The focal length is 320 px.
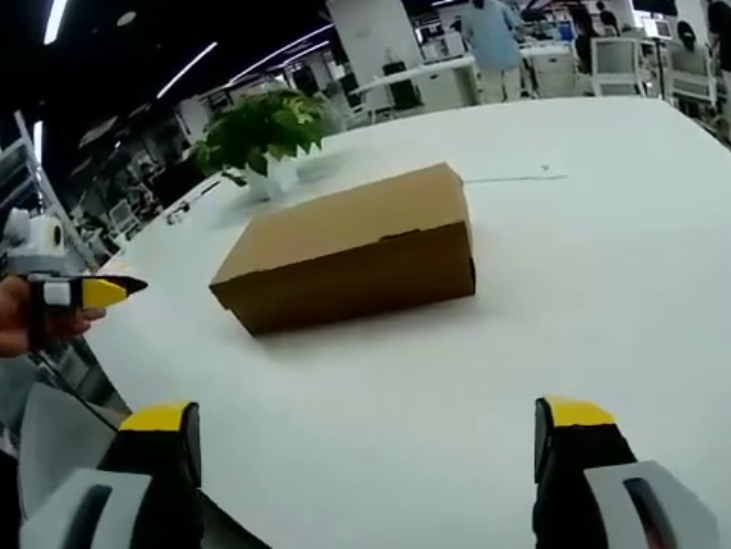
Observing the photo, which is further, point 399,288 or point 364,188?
point 364,188

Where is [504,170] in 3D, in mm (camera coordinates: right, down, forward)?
(246, -183, 508)

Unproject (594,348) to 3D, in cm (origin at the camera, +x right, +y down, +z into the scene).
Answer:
(19.4, 6.4, 21.7)

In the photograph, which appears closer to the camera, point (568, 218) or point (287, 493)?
point (287, 493)

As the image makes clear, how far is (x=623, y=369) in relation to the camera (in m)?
0.190

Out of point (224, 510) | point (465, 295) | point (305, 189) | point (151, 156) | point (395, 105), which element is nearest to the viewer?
point (224, 510)

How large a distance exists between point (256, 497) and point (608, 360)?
31.9 cm

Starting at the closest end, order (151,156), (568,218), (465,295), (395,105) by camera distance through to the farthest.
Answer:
(465,295), (568,218), (395,105), (151,156)

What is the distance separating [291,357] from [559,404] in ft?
0.999

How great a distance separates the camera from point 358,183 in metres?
0.683

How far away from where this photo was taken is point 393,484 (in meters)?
0.201

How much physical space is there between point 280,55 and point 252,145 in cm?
571.8

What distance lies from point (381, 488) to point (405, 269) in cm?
19.7

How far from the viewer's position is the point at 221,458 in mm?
261

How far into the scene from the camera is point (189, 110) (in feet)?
15.815

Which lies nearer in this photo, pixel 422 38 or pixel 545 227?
pixel 545 227

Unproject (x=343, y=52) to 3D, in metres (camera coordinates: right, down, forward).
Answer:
(-0.399, -3.984, 4.782)

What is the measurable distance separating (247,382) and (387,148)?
2.312 feet

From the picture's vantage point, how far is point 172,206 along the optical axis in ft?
5.011

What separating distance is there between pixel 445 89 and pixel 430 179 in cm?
299.7

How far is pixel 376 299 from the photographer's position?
1.105ft

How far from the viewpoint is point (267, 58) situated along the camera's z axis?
479.5cm

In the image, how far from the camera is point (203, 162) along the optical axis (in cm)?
71.1
